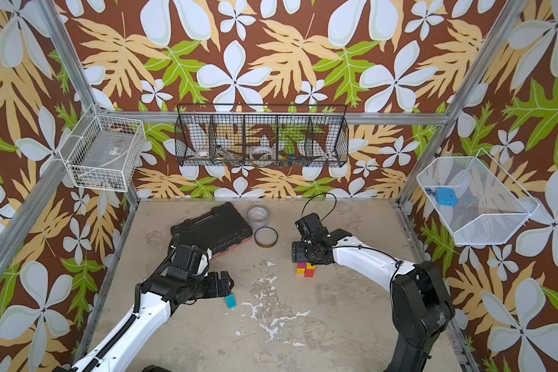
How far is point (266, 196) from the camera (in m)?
1.265
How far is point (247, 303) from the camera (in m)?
0.928
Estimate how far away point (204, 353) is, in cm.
83.5
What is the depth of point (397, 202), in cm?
125.8
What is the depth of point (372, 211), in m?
1.213
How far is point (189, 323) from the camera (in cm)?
88.7
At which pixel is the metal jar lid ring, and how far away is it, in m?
(263, 234), 1.105 m
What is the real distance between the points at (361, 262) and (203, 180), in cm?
79.9
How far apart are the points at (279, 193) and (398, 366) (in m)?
0.810
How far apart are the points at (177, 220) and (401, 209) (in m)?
0.987
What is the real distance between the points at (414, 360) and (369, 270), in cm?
19.8
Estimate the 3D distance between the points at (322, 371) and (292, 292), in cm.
25.8
